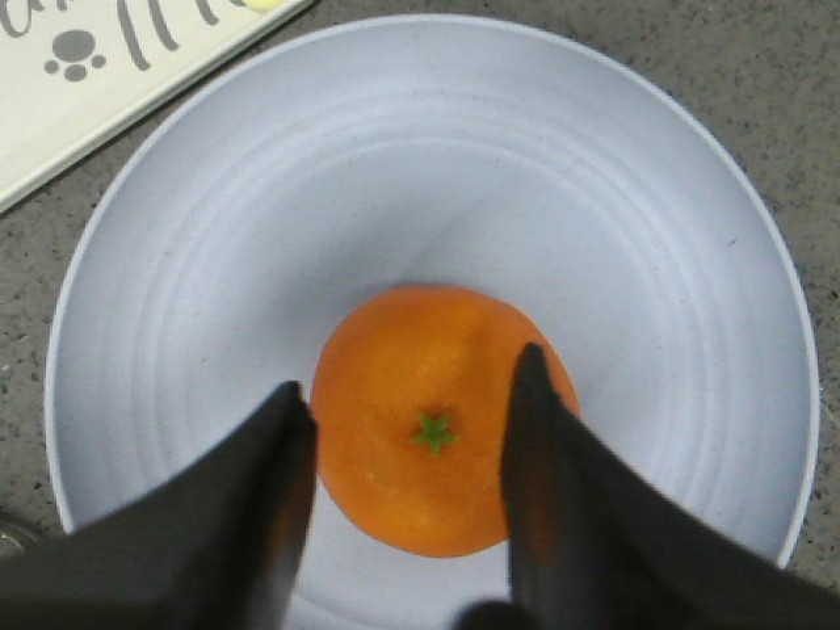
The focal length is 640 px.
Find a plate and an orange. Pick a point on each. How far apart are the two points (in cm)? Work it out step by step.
Plate: pixel (486, 156), depth ~ 22.5 cm
Orange: pixel (415, 370), depth ~ 15.8 cm
Offset across the image ~ 7.0 cm
Depth offset = 22.5 - 15.8 = 6.7 cm
Distance = sqrt(offset across the image**2 + depth offset**2) = sqrt(7.0**2 + 6.7**2) = 9.7 cm
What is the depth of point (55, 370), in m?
0.19
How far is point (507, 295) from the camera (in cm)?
22.5
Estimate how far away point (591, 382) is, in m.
0.22
